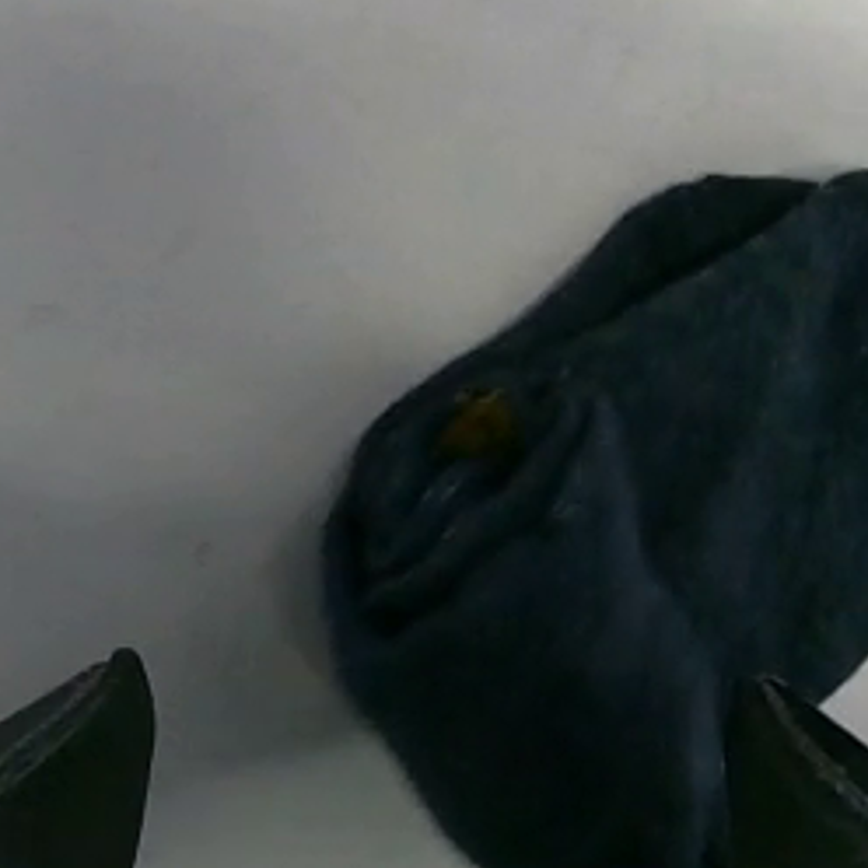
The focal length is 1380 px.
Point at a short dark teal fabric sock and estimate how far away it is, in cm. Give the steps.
Position in the image: (701, 477)
Edges: (463, 850), (839, 178)
Apparent size = √((839 − 463)² + (850 − 178)²) = 770 px
Real size ≈ 10.0 cm
Distance = focal length × real size ÷ apparent size = 1380 × 10.0 ÷ 770 = 17.9 cm
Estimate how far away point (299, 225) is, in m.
0.153
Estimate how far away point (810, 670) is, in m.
0.199
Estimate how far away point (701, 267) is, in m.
0.177
